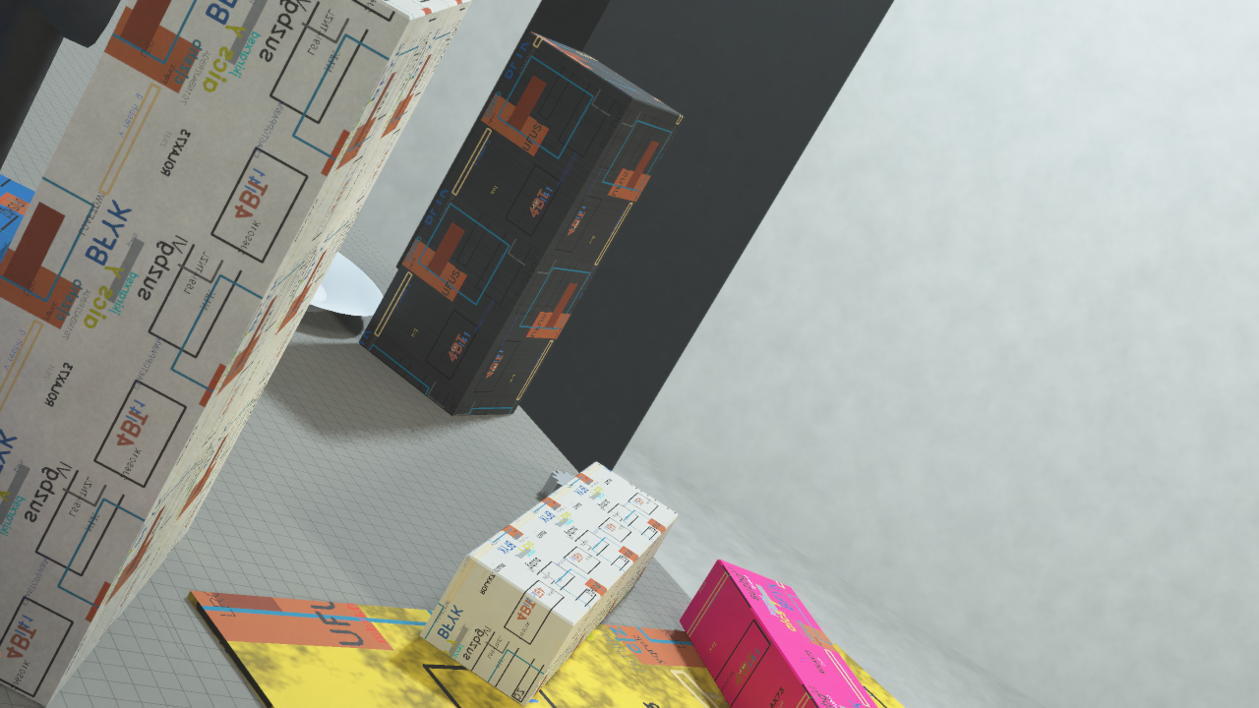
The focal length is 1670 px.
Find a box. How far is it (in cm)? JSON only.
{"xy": [519, 229], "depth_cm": 88.2}
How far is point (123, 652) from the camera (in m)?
0.525
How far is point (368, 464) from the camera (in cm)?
77.4
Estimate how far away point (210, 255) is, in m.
0.444
